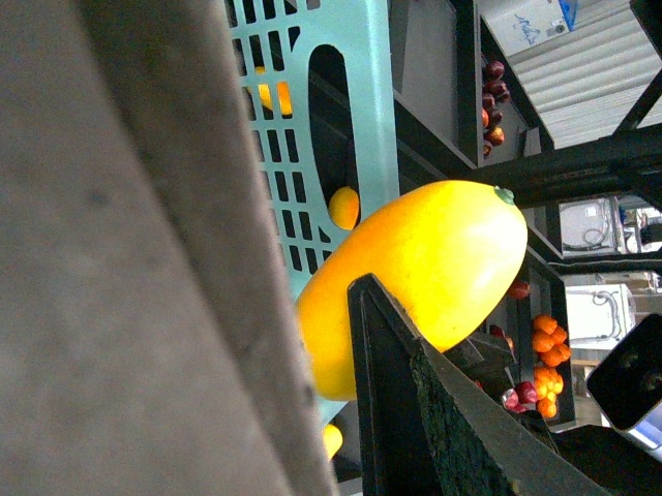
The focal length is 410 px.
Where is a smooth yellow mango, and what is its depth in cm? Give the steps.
Location: (445, 247)
Endpoints: (373, 214), (445, 350)
Size in pixels = √((445 − 373)² + (350 − 214)²) = 154 px
Actual size ≈ 4.6 cm
Depth = focal length × actual size / size in pixels = 410 × 4.6 / 154 = 12.2 cm
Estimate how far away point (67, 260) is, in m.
0.064
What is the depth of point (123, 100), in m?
0.072
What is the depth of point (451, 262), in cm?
11.2
